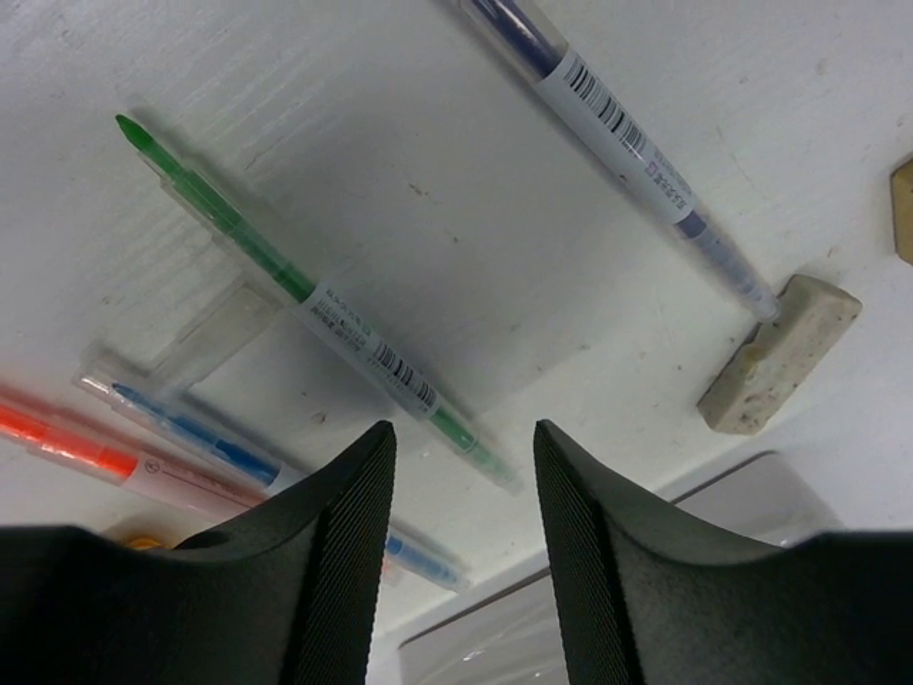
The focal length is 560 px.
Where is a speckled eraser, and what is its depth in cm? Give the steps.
Position in the image: (775, 360)
Endpoints: (717, 431), (833, 286)
Apparent size = sqrt((833 - 717)^2 + (431 - 286)^2) = 186 px
Actual size: about 5.5 cm
Distance from the camera = focal length * actual size / apparent size = 560 * 5.5 / 186 = 16.6 cm
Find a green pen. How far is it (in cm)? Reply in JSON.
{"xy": [337, 324], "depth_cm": 13.1}
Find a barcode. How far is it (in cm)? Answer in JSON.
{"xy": [585, 84], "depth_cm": 10.8}
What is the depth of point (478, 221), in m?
0.126
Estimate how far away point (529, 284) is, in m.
0.140
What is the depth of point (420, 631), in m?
0.239
